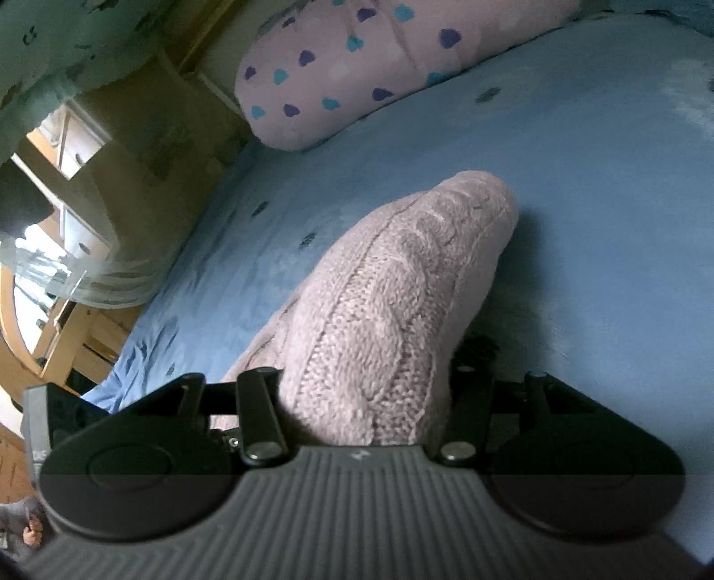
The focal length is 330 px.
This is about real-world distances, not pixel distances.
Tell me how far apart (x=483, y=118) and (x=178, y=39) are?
4.799 feet

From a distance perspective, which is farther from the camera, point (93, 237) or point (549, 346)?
point (93, 237)

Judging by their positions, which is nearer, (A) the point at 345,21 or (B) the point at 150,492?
(B) the point at 150,492

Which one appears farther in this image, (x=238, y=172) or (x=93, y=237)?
(x=238, y=172)

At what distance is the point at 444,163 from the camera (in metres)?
0.386

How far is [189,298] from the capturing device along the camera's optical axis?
2.437ft

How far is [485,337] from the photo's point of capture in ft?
0.694

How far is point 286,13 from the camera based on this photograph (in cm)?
65.5

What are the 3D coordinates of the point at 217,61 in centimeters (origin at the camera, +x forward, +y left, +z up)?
(118.9, 66.3, 99.3)

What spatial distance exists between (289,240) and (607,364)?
0.490 metres

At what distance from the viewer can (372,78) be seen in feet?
1.961

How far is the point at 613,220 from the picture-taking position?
0.619 ft

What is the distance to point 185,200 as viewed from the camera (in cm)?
113.5

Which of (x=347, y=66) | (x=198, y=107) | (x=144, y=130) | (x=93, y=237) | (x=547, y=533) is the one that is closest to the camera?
(x=547, y=533)

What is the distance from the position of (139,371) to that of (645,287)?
3.064 feet

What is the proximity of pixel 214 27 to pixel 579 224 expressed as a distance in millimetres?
1492

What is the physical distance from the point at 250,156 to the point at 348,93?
33.91 inches

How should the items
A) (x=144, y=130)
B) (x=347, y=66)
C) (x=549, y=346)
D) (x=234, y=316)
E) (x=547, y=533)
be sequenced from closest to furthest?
(x=547, y=533) < (x=549, y=346) < (x=234, y=316) < (x=347, y=66) < (x=144, y=130)

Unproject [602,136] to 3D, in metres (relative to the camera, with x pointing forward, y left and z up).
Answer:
(0.234, -0.229, 0.135)

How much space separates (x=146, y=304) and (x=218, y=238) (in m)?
0.367

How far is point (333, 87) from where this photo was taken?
2.091 feet

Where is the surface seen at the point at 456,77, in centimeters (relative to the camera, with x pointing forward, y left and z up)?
(55.3, -18.6, 39.4)

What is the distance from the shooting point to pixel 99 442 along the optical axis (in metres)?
0.045
